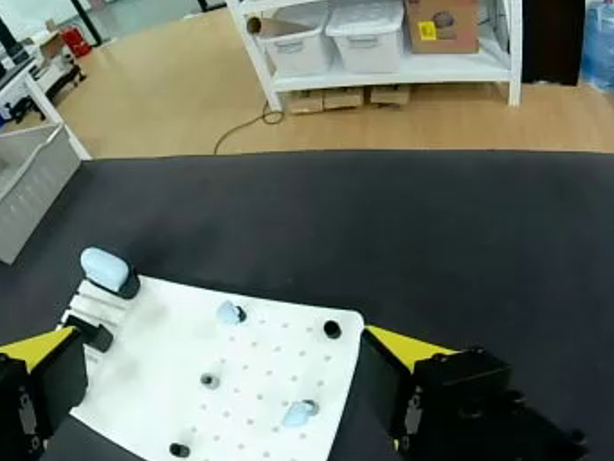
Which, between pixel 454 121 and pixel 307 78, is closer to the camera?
pixel 454 121

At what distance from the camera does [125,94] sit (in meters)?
2.482

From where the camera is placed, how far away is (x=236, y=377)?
27.1 cm

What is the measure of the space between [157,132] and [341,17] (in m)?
1.216

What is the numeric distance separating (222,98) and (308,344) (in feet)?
6.581

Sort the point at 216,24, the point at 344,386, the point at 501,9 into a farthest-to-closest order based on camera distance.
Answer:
the point at 216,24, the point at 501,9, the point at 344,386

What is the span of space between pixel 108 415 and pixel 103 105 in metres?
2.838

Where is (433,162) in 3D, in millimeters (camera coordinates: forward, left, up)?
(364, -128, 64)

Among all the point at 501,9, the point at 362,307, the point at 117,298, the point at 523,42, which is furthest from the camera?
the point at 501,9

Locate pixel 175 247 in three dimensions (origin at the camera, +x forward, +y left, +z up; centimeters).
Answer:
(37.9, 13.5, -1.9)

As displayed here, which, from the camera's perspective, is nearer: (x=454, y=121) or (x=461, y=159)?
(x=461, y=159)

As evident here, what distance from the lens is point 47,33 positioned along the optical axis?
124.22 inches

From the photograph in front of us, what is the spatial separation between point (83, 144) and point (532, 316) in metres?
2.641

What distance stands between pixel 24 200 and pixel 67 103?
10.193 ft

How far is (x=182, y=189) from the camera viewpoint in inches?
17.09

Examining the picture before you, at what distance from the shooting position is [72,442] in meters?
0.257

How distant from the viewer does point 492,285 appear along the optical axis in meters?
0.274

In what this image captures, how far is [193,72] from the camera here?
7.736 feet

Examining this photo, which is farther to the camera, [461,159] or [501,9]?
[501,9]

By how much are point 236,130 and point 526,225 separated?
1675 mm

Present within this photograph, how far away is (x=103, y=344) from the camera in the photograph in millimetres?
292

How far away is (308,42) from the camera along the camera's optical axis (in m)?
1.470

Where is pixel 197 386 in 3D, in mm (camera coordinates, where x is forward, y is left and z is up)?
(272, 81, -123)
